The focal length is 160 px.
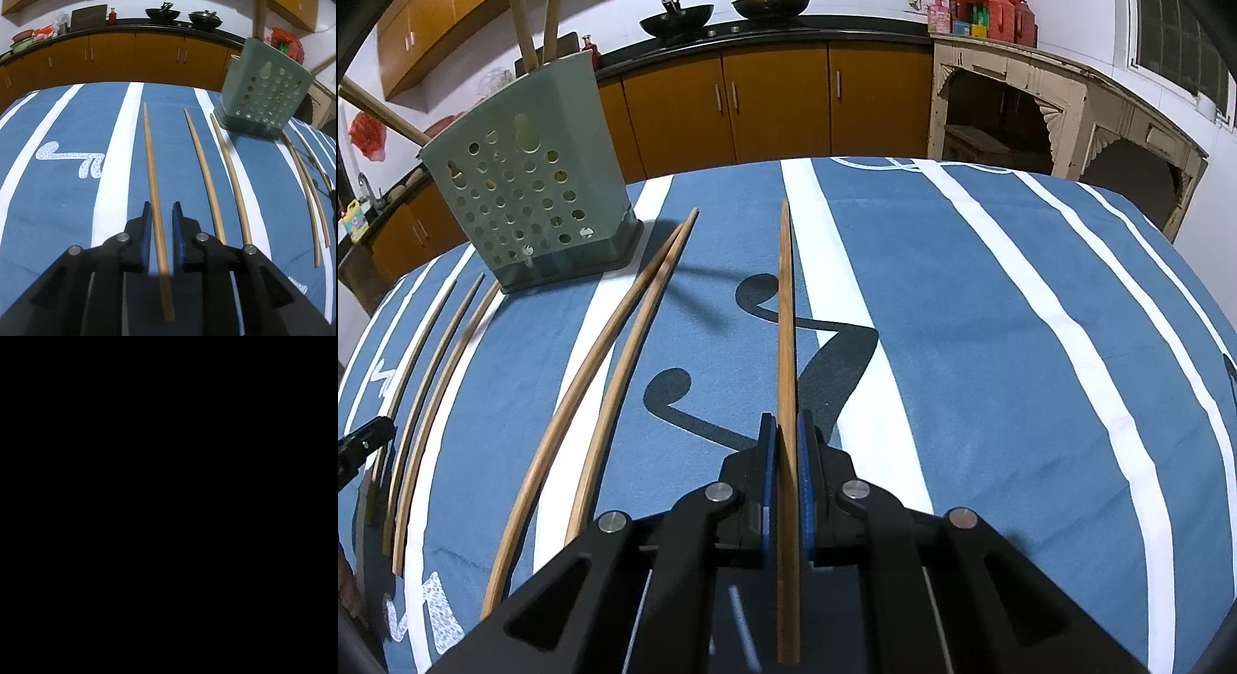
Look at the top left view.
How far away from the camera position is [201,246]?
7.1 centimetres

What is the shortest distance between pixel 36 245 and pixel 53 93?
31.0cm

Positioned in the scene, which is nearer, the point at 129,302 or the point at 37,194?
the point at 129,302

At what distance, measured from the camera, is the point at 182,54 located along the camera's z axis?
104.1cm

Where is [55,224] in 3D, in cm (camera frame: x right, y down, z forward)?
(-9.7, 4.9, 10.5)

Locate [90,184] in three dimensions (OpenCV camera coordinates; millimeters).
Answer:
(-73, 16, 136)

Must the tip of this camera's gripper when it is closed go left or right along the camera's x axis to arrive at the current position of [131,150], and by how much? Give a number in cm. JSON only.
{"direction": "left", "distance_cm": 3.6}

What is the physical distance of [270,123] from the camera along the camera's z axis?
0.712 feet

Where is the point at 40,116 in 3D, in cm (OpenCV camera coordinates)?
(-21.6, -8.8, 19.4)

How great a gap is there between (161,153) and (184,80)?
4.284 ft

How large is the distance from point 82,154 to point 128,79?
130.0cm

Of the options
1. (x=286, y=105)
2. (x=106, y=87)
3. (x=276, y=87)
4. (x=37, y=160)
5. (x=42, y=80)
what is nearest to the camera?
(x=37, y=160)

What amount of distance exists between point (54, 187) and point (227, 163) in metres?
0.190

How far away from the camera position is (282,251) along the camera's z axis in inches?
4.50

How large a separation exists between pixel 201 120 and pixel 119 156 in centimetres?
13.7

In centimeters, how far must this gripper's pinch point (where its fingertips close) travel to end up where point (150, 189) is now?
2.3

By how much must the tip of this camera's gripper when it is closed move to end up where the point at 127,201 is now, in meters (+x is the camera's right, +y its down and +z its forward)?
(-0.030, -0.006, 0.002)

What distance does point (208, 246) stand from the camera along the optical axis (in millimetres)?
70

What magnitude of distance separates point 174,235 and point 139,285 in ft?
0.162

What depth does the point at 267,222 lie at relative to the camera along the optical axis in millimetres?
135

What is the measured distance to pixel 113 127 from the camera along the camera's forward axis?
7.60 inches

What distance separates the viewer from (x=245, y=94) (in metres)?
0.180

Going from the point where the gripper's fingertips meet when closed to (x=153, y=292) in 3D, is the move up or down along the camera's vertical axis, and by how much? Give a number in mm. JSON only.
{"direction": "down", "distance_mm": 54}

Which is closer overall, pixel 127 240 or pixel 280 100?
pixel 127 240

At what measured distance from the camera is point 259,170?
7.15 inches

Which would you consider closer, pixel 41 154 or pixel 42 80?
pixel 41 154

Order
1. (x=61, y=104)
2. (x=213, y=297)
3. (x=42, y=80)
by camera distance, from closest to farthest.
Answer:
(x=213, y=297) → (x=61, y=104) → (x=42, y=80)
